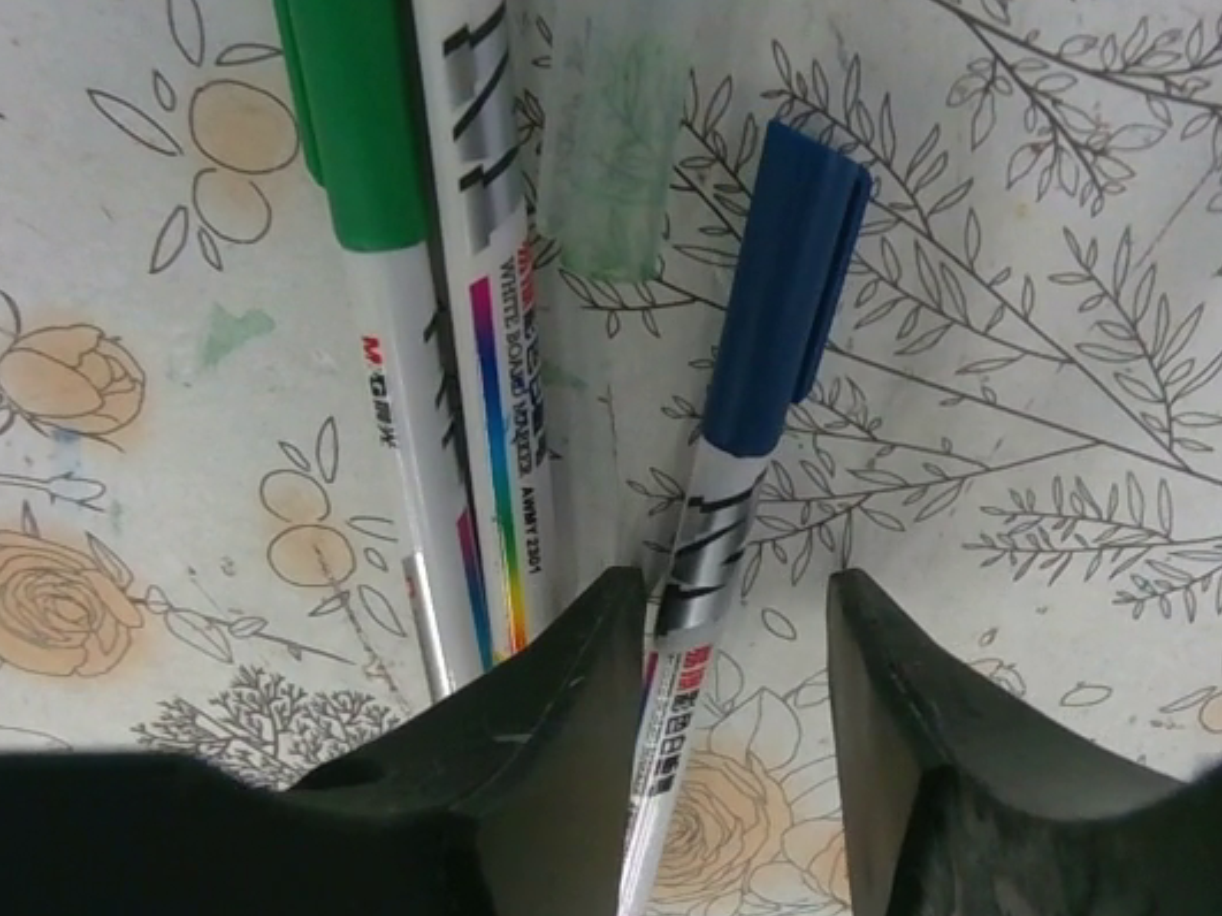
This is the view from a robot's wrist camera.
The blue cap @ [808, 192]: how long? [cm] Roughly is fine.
4 centimeters
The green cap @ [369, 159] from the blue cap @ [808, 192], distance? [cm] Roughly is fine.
5 centimeters
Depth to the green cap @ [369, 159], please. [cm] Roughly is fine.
11 centimeters
